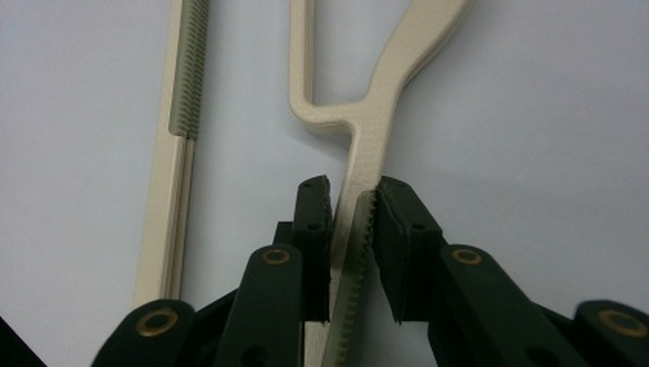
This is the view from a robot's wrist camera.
What depth would a depth sensor at the camera report for the spot at pixel (283, 150)?
[A] 25.2cm
[B] 12.8cm
[C] 49.7cm

[B]

Looking at this photo, what's the depth of the spot at pixel (544, 32)?
[A] 46.3cm
[B] 22.6cm
[C] 11.1cm

[C]

For this image, determine the depth of the spot at pixel (225, 179).
[A] 27.5cm
[B] 13.3cm

[B]

Any idea how far the spot at pixel (77, 46) is from the spot at pixel (513, 172)?
[A] 11.3cm
[B] 38.1cm
[C] 20.8cm

[C]

In this image, which is closer: the spot at pixel (172, 142) or the spot at pixel (528, 80)?
[A] the spot at pixel (172, 142)
[B] the spot at pixel (528, 80)

[B]

Could you check which is nearer to the camera, the spot at pixel (513, 172) or the spot at pixel (77, 46)?
[A] the spot at pixel (513, 172)
[B] the spot at pixel (77, 46)

[A]

